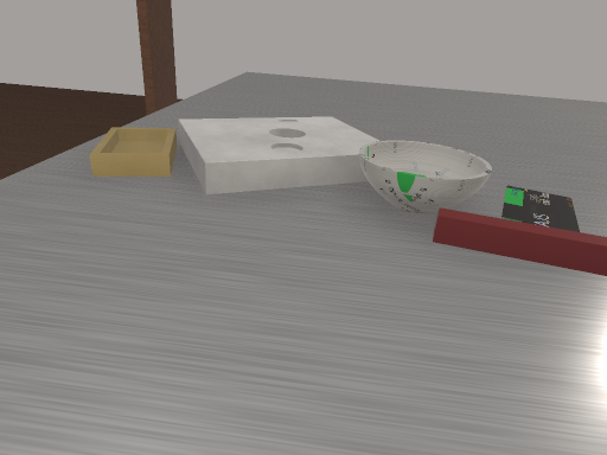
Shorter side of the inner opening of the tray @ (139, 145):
5 cm
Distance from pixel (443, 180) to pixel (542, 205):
13 cm
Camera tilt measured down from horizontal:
26 degrees
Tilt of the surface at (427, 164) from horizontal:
57 degrees
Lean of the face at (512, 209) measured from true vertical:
90 degrees
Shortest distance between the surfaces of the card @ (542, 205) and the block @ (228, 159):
9 cm
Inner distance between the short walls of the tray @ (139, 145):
8 cm
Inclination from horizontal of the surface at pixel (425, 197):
56 degrees
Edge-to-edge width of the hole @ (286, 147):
3 cm
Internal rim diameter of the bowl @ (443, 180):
9 cm
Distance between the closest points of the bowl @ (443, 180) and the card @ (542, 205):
3 cm
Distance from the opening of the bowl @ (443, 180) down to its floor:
3 cm
